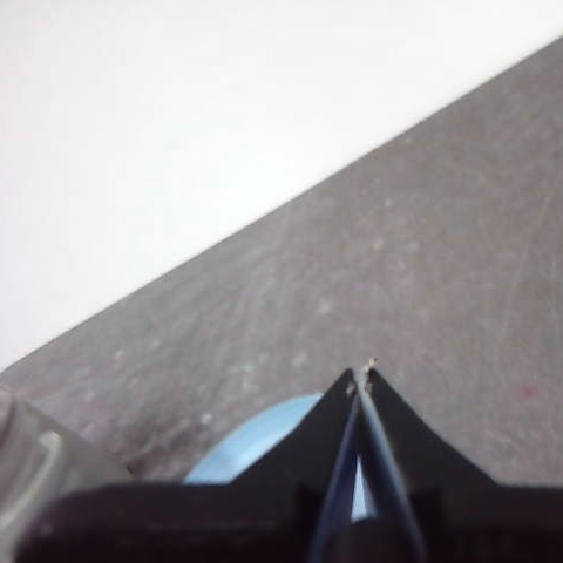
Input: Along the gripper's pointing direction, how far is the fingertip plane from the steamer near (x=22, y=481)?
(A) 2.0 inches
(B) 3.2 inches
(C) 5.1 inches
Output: (C)
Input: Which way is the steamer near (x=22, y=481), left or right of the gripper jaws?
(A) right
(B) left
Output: (B)
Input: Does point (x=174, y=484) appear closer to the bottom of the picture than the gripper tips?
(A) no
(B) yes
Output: (B)
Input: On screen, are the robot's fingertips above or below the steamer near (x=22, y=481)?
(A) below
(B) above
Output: (B)
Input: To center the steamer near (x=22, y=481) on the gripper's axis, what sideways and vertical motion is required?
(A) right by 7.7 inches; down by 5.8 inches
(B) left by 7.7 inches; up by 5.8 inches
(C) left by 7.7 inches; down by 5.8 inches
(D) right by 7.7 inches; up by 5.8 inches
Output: (C)
